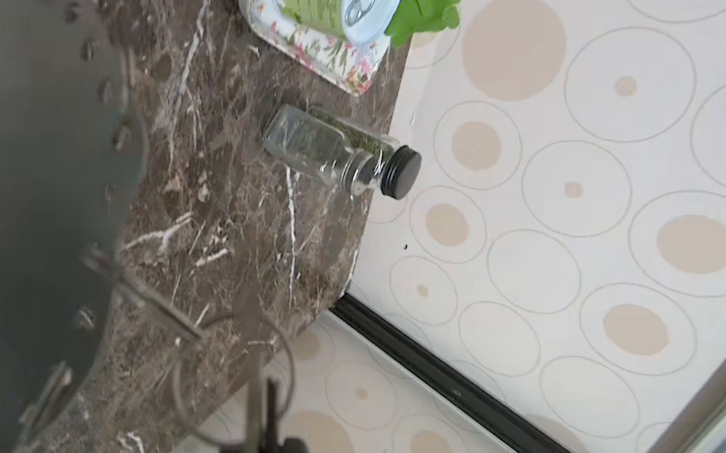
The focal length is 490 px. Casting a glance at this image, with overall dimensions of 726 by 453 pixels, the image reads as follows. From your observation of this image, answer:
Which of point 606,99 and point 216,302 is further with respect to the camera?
point 606,99

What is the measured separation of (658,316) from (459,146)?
0.864 ft

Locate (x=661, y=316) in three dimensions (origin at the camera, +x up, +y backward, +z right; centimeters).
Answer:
(-8.6, -59.8, 30.2)

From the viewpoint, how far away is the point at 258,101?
377 millimetres

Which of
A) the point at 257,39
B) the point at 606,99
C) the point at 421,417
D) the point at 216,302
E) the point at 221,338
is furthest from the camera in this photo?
the point at 421,417

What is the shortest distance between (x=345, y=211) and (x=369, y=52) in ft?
0.678

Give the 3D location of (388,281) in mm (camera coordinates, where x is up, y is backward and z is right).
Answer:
(-78, -781, 31)

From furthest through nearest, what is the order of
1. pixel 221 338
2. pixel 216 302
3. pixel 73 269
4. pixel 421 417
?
1. pixel 421 417
2. pixel 221 338
3. pixel 216 302
4. pixel 73 269

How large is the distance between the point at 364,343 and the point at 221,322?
0.358 m

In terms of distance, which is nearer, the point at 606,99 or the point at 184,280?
the point at 184,280

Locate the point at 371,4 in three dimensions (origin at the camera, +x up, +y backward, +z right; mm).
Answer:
(143, -335, 4)

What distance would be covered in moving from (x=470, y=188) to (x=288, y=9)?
38.0 centimetres

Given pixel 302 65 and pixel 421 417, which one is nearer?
pixel 302 65

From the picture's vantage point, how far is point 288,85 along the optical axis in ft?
1.317

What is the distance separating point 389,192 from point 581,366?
1.265ft

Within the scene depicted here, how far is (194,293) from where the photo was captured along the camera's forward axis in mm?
421

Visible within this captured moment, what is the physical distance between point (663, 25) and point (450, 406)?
20.08 inches

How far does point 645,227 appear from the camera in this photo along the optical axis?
1.876 ft

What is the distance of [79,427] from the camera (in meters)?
0.366

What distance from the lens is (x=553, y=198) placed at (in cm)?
60.8

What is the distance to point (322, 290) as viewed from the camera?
26.84 inches

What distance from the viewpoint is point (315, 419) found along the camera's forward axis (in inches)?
26.85

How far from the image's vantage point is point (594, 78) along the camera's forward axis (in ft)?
1.769
